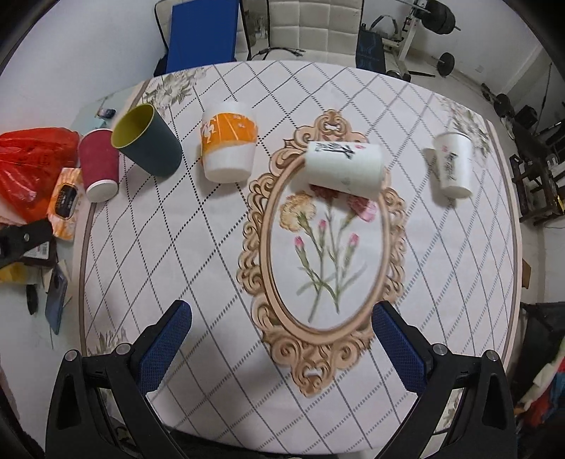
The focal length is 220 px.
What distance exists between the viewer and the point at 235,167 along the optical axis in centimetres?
23.5

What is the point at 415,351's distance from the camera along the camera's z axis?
0.219ft

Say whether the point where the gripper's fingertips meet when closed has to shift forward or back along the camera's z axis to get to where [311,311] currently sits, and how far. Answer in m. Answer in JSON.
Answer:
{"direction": "forward", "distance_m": 0.125}

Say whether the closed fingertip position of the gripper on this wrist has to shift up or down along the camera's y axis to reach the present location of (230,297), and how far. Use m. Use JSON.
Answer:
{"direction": "down", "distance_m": 0.037}

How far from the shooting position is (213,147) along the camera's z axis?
0.226m

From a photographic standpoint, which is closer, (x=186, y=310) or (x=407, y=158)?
(x=186, y=310)

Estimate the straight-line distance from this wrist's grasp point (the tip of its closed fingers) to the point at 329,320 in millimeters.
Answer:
150

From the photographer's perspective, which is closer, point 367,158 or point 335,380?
point 367,158

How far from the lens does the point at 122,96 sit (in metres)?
0.353

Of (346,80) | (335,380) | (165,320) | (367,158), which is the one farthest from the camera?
(346,80)

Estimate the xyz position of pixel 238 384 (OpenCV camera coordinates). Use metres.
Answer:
(-0.056, 0.194, 0.240)

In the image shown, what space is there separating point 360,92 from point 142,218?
42.8 cm

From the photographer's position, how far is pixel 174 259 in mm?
273

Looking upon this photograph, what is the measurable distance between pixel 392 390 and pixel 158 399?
0.359 metres

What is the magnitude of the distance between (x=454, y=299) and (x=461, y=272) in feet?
0.144

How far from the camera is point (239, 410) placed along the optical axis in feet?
0.760

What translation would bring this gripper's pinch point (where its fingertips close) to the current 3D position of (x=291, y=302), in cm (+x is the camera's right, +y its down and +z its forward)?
(1.2, 4.1, 12.9)

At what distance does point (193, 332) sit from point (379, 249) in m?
0.269

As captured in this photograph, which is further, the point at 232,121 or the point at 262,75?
the point at 262,75

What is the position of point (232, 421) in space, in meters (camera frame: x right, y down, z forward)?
(-0.070, 0.265, 0.228)

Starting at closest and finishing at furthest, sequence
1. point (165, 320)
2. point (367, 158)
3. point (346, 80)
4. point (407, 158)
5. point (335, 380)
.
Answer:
point (165, 320), point (367, 158), point (335, 380), point (407, 158), point (346, 80)

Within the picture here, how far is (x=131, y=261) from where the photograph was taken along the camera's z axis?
0.904 ft

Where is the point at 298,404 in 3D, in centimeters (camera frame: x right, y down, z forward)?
(2.4, 22.4, 23.1)

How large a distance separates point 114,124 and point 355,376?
65.5 centimetres

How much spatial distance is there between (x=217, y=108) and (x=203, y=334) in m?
0.289

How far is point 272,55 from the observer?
0.726 m

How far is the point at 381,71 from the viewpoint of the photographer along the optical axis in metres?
1.022
